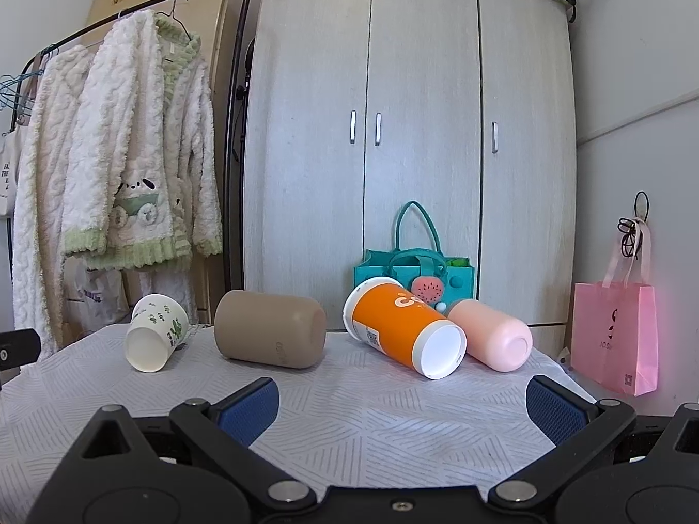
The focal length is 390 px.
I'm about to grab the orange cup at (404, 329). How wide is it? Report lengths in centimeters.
7 cm.
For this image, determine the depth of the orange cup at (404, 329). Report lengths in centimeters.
38 cm.
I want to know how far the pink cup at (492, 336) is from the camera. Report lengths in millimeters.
385 mm.
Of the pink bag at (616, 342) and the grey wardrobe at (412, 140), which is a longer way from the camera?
The grey wardrobe.
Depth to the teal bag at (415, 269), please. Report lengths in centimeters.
92 cm.
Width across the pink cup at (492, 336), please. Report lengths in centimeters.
6 cm.
